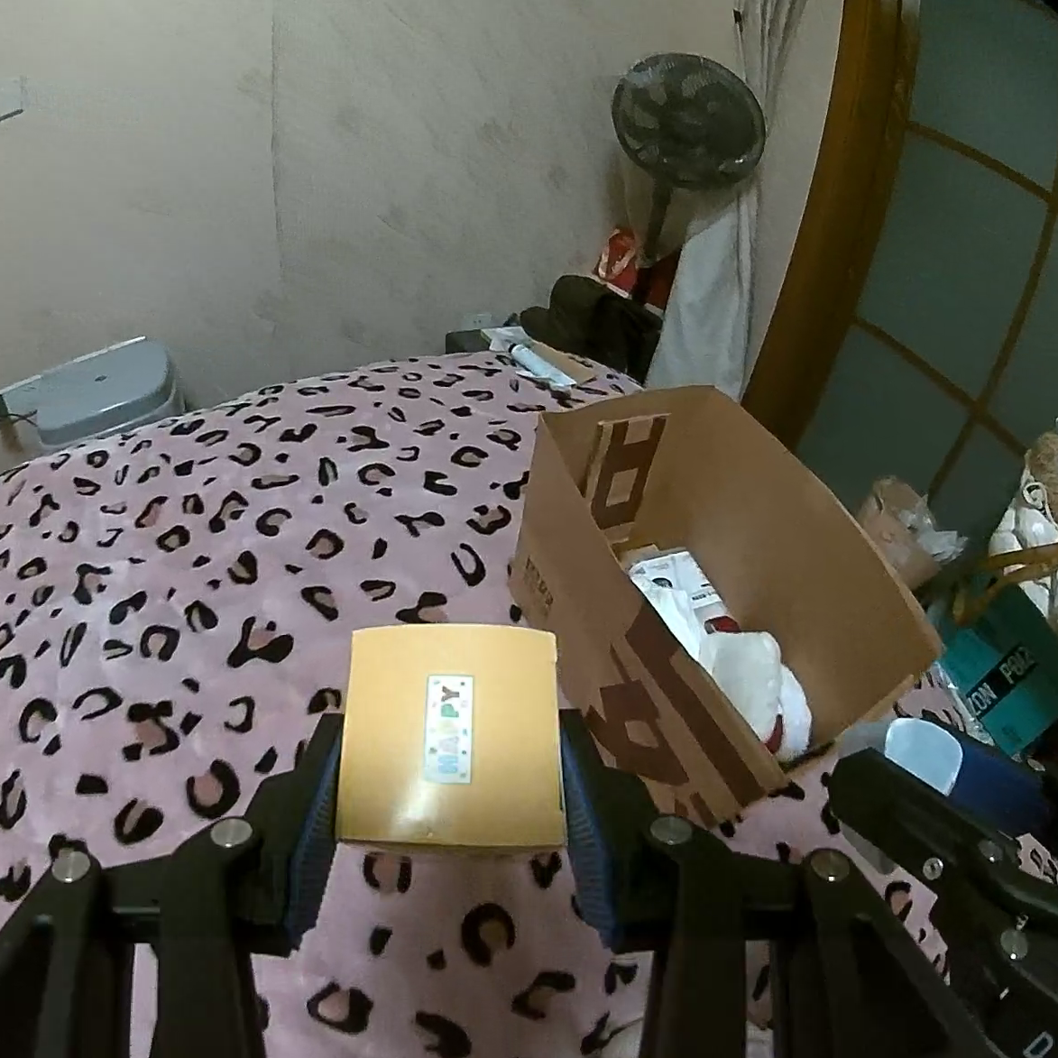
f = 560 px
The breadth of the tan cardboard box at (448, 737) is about 4.1 centimeters.
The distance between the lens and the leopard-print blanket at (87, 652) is 34.4 centimeters.
